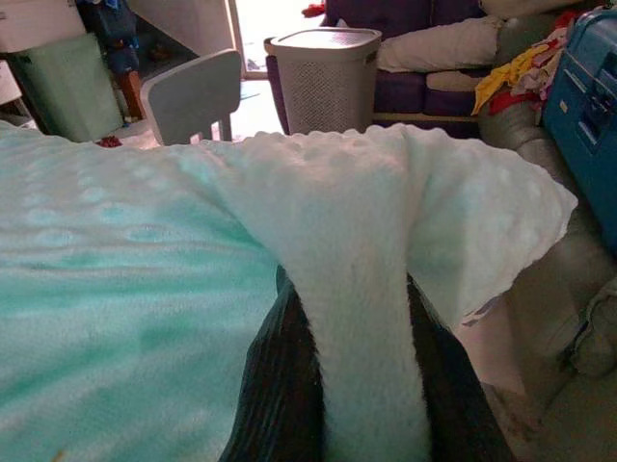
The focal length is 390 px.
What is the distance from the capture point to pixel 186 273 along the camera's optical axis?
0.107 meters

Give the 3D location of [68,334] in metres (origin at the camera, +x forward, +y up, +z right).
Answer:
(0.099, -0.027, -0.061)

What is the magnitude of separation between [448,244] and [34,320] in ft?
0.397

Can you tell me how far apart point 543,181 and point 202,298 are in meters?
0.138

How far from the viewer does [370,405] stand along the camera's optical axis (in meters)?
0.060

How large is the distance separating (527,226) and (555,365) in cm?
67.5

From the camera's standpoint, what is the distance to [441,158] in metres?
0.145

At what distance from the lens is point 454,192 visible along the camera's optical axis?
136 millimetres

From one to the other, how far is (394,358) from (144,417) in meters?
0.059

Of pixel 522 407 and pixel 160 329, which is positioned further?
pixel 522 407

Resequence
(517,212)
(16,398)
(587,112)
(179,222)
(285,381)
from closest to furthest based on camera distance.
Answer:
(285,381), (16,398), (179,222), (517,212), (587,112)

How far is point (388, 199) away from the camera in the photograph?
0.265 ft

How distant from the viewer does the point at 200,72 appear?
3.367ft

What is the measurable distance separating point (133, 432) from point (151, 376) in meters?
0.012

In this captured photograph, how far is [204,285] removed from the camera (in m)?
0.106

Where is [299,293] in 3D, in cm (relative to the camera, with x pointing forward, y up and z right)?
(6.8, -1.1, -0.2)

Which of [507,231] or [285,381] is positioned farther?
[507,231]

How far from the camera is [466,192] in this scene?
0.136 meters

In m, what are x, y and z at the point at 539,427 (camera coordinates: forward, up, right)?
(0.787, -0.401, 0.455)

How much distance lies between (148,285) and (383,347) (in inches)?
2.72

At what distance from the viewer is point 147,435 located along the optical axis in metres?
0.084

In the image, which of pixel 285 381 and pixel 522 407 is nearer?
pixel 285 381

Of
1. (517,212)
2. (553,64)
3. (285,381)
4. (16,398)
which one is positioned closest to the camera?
(285,381)
